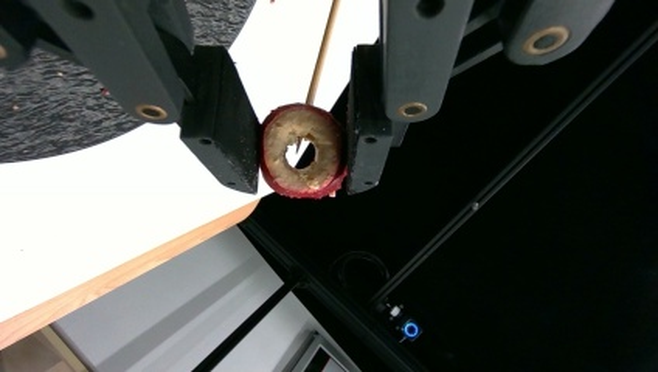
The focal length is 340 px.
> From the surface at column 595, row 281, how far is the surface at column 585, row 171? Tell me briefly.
385 millimetres
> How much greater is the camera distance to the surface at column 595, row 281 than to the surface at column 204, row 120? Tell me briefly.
Around 1069 millimetres deeper.
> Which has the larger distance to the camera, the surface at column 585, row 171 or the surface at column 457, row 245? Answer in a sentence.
The surface at column 457, row 245 is farther.
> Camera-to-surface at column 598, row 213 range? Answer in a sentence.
I'd estimate 1090 millimetres.
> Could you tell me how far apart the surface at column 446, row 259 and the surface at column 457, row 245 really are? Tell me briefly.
Approximately 80 millimetres.
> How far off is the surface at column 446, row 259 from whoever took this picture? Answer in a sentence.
It's roughly 1368 millimetres from the lens.
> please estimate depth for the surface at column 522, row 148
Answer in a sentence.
That's 1133 millimetres.
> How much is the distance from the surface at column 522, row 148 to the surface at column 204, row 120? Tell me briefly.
Roughly 1265 millimetres.
